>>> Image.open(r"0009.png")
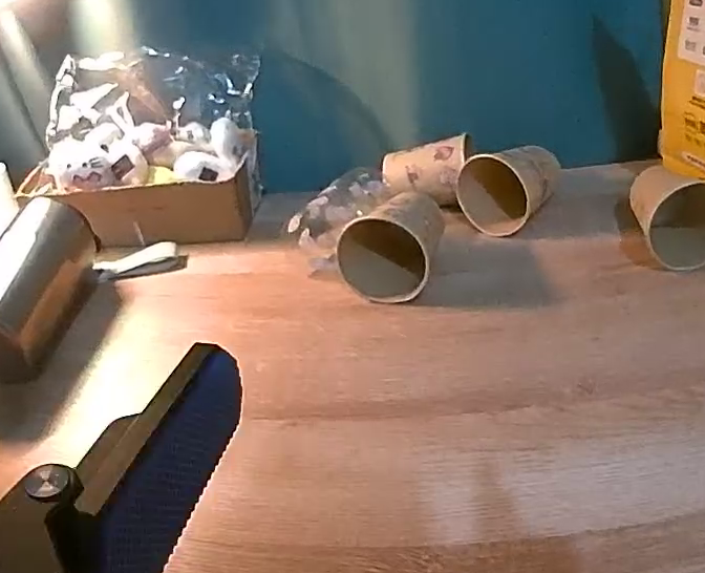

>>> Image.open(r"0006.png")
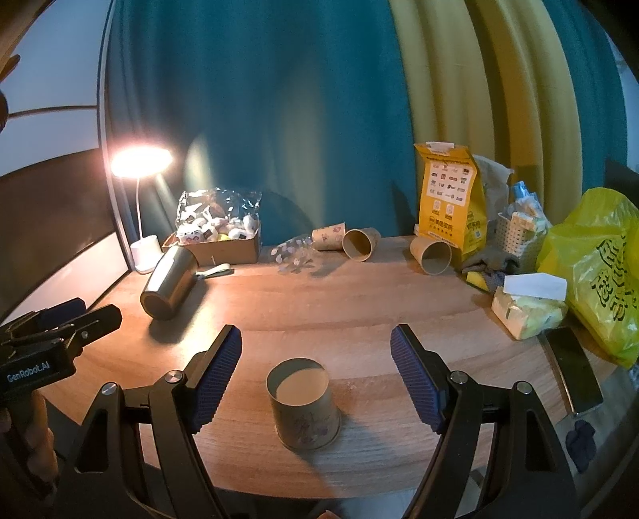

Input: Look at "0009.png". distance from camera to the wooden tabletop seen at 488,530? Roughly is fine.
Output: The camera is 304 millimeters from the wooden tabletop seen at 488,530.
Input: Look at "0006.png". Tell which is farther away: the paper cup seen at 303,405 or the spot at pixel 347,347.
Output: The spot at pixel 347,347 is the more distant one.
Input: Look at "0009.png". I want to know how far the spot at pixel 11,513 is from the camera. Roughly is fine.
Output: Roughly 77 millimeters from the viewpoint.
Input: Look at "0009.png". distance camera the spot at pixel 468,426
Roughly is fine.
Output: Somewhere near 368 millimeters.
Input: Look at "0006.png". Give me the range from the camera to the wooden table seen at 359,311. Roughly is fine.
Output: Depth: 390 millimeters.
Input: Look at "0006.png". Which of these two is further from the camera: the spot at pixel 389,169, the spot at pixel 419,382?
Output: The farther one is the spot at pixel 389,169.
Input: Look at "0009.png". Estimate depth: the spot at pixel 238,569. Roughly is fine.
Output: The camera is 307 millimeters from the spot at pixel 238,569.
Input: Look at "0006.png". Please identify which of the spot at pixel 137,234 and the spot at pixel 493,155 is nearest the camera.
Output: It looks like the spot at pixel 493,155 is nearer.
